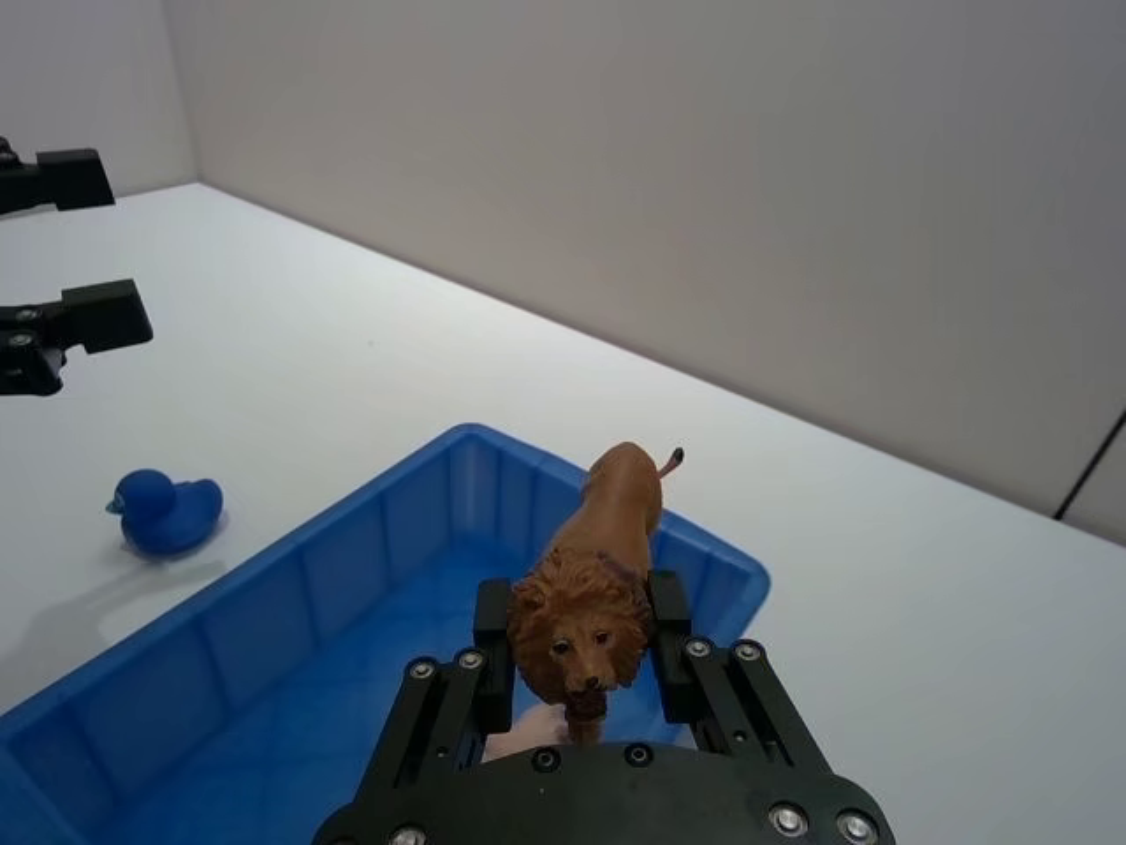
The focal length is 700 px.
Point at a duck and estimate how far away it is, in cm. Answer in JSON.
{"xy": [169, 518], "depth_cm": 36.4}
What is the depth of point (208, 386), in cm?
50.6
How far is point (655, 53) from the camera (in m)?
0.485
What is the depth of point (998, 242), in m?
0.414
